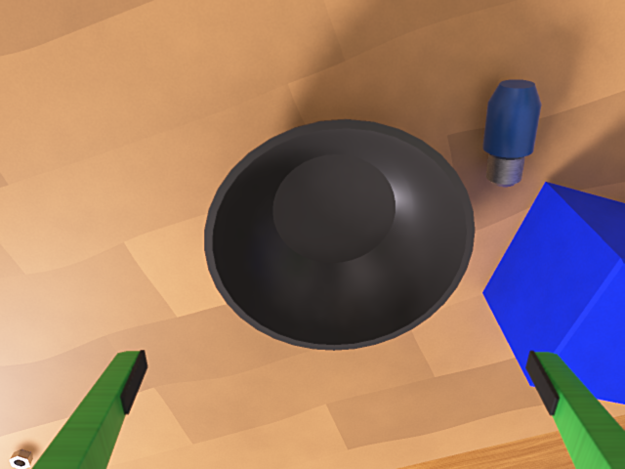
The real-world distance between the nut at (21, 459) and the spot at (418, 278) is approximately twenty-four centimetres.
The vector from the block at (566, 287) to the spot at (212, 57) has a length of fifteen centimetres.
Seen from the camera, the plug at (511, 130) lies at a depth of eighteen centimetres.
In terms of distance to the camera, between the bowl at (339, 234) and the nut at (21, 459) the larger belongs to the nut.
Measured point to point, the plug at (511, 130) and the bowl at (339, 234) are eight centimetres apart.
